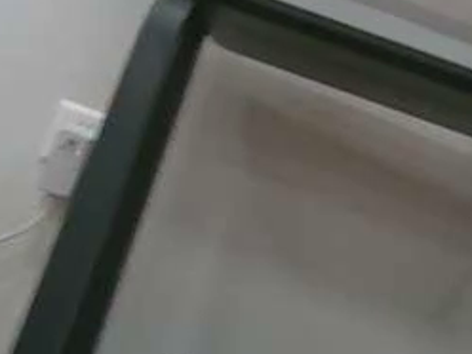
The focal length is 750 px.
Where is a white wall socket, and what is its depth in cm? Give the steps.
Pixel: (77, 124)
Edges: (50, 192), (83, 107)
Apparent span = √((83 - 50)² + (192 - 107)²) = 91 px
Real span ≈ 12.0 cm
Distance = focal length · real span / apparent span = 750 · 12.0 / 91 = 98.9 cm
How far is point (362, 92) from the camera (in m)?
0.916
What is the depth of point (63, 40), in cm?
98.4
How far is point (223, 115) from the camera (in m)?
1.003
